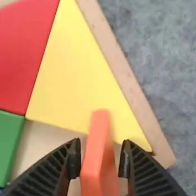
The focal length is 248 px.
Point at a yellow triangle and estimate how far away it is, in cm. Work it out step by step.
Location: (76, 69)
Edge pixels: (26, 109), (109, 67)
Apparent size = sqrt((109 - 26)^2 + (109 - 67)^2) = 93 px
Real size: about 4.6 cm
Depth = focal length * real size / apparent size = 248 * 4.6 / 93 = 12.3 cm
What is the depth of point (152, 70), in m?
0.14
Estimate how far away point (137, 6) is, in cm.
14.0
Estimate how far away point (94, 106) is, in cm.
12.7
